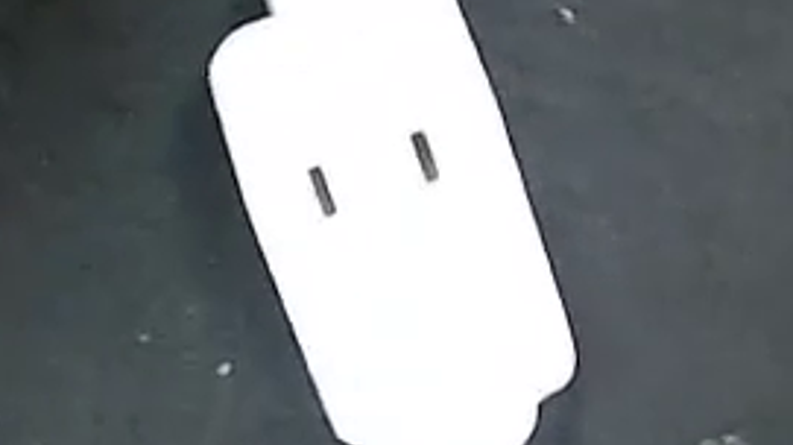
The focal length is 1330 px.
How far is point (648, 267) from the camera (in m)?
0.17
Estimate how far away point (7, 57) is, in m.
0.15
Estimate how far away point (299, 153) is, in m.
0.14
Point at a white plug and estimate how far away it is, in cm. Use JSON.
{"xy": [358, 109], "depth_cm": 14.3}
